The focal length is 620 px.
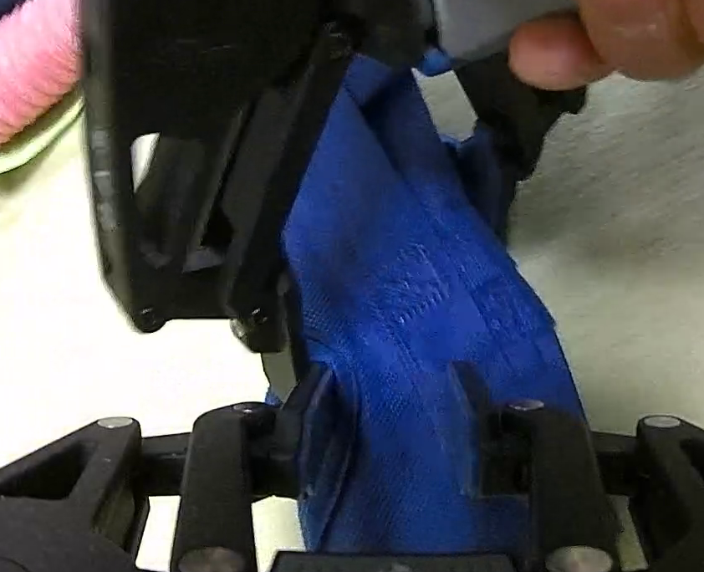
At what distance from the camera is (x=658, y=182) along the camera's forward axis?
0.589 ft

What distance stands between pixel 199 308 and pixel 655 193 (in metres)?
0.142

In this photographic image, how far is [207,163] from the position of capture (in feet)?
0.345

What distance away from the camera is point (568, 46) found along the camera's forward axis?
0.086 m

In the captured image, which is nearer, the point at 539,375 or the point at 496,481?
the point at 496,481

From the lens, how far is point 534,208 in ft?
0.665

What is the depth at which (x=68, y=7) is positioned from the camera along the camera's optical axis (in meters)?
0.430

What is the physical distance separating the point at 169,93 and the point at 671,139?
0.535 feet

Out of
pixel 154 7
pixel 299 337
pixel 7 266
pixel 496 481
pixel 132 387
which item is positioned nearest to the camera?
pixel 154 7

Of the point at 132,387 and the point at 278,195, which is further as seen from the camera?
the point at 132,387

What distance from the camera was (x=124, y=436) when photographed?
0.094m

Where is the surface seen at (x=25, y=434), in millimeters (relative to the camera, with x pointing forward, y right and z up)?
(362, -214, -100)

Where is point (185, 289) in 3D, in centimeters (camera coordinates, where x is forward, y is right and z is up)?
(11.7, -3.2, -0.1)

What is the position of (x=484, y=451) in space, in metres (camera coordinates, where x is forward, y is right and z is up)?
(0.101, 0.022, -0.028)

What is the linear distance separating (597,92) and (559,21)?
13.5cm

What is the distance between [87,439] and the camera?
9.1 cm

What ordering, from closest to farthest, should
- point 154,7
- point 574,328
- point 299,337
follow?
point 154,7, point 299,337, point 574,328

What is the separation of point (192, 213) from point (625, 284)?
0.129 m

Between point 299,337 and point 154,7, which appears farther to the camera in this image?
point 299,337

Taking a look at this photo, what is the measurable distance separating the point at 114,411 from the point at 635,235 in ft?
0.830

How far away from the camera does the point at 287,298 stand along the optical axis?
0.136 metres

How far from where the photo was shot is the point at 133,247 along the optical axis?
10.2 cm

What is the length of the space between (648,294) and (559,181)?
0.171ft
